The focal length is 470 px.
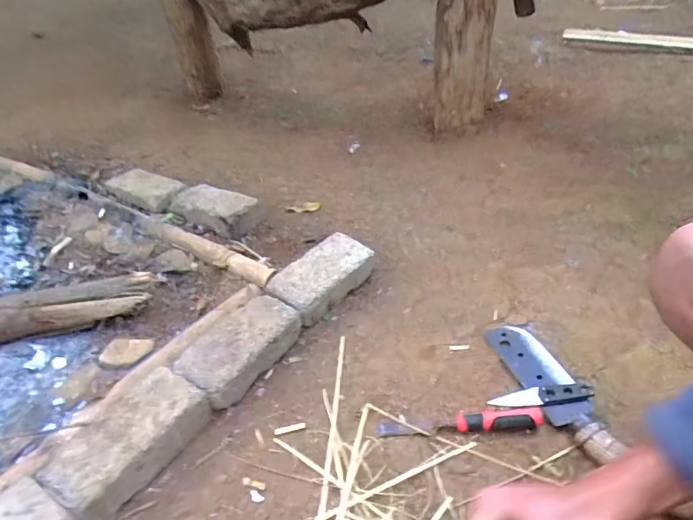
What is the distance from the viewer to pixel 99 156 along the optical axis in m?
1.72

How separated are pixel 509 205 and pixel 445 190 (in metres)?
0.17

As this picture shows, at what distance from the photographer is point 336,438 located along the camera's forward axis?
2.243 feet

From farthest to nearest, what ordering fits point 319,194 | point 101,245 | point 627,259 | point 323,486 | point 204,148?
1. point 204,148
2. point 319,194
3. point 101,245
4. point 627,259
5. point 323,486

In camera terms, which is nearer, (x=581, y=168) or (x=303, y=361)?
(x=303, y=361)

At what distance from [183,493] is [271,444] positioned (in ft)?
0.43

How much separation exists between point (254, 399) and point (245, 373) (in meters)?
0.06

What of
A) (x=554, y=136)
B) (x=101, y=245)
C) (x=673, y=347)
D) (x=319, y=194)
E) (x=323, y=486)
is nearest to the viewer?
(x=323, y=486)

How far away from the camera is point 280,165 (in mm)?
1451

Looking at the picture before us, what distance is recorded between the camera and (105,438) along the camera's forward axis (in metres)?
0.65

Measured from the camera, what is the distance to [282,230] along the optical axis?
113.2 cm

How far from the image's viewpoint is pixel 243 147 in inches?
61.74

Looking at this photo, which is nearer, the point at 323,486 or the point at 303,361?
the point at 323,486

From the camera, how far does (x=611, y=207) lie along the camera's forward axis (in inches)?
44.86

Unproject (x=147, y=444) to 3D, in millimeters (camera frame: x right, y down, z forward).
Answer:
(-271, 252, 648)

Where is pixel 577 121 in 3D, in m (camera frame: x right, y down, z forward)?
(0.765, -0.458, 1.516)

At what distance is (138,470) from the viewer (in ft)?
2.10

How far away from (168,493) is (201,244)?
524 mm

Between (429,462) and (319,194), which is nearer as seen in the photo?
(429,462)

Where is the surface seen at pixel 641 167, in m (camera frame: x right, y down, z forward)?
(0.849, -0.266, 1.310)

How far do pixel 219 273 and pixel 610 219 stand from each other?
90.3 centimetres

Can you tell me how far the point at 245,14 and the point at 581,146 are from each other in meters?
1.25

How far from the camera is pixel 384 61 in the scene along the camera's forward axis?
88.48 inches
